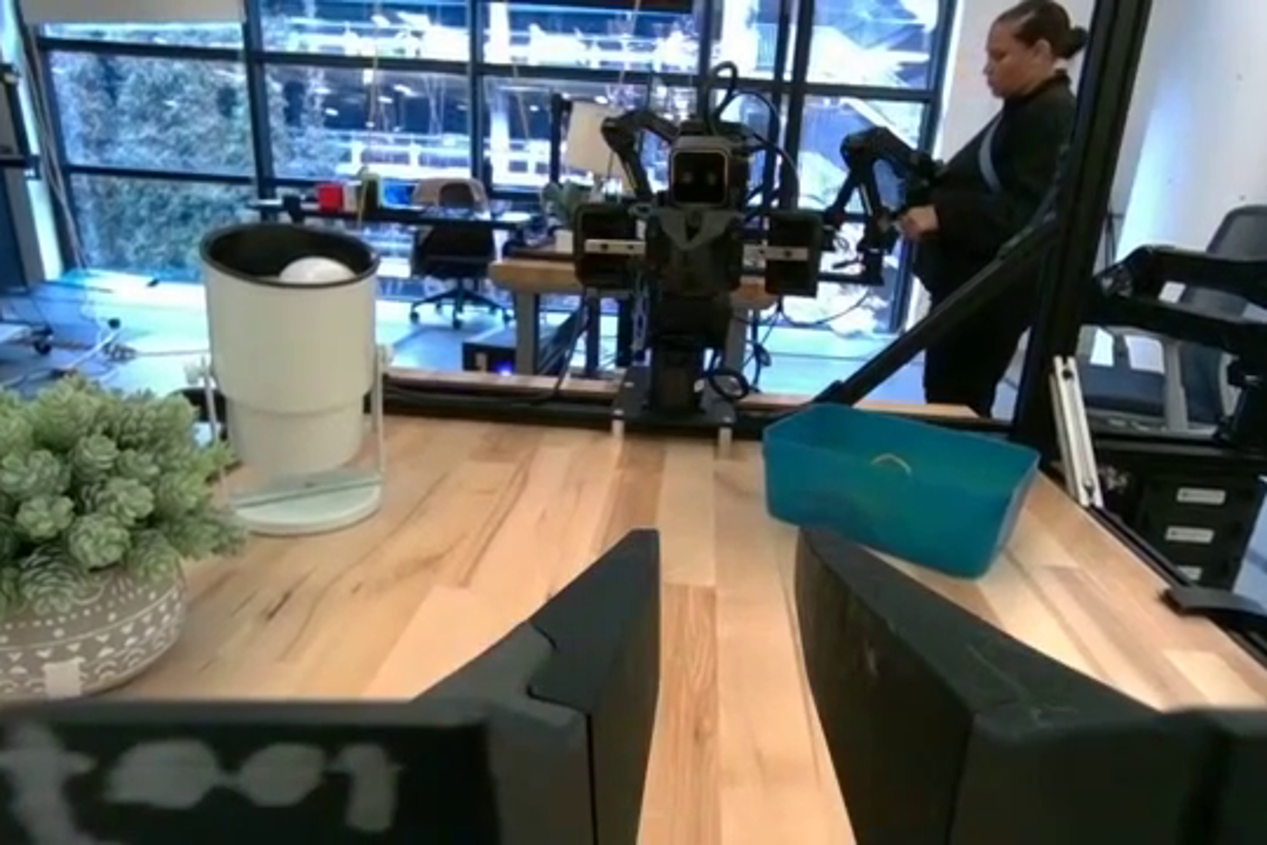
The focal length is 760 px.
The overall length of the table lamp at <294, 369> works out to 0.212 metres.
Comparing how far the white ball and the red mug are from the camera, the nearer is the white ball.
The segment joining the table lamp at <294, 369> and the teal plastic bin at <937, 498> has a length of 0.436 metres.
